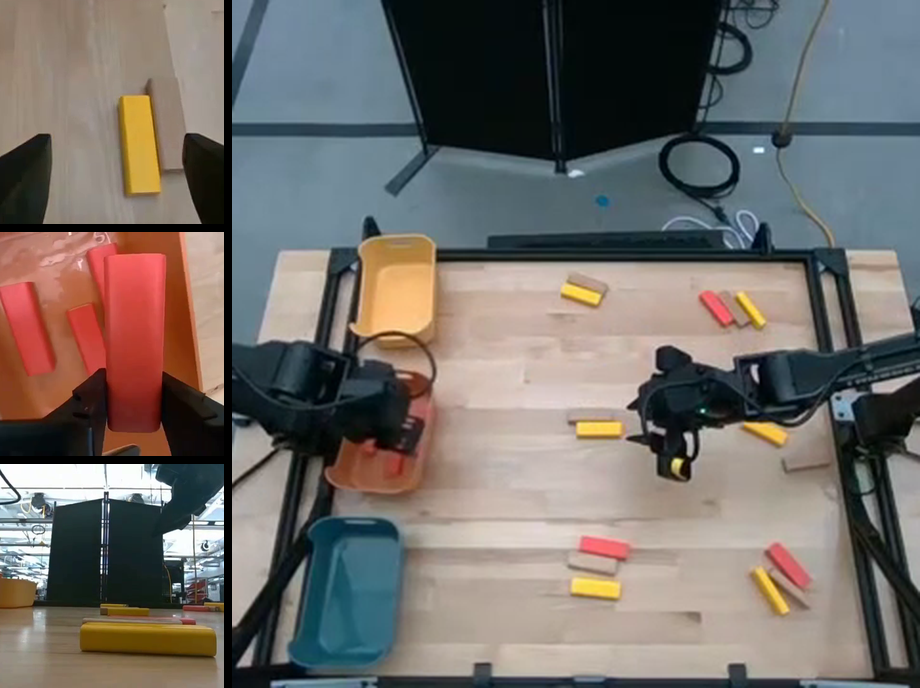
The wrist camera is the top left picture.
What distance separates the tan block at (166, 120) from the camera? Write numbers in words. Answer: Twenty-six centimetres
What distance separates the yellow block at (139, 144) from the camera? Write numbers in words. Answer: Twenty-five centimetres
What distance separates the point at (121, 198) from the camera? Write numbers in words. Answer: Twenty-five centimetres
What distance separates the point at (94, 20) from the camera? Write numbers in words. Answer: Thirty-one centimetres
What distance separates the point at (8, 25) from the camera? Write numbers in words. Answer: Thirty centimetres
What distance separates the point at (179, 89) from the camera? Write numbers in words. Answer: Twenty-nine centimetres
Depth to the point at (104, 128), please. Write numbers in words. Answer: Twenty-seven centimetres
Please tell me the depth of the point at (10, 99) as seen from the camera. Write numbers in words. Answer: Twenty-seven centimetres
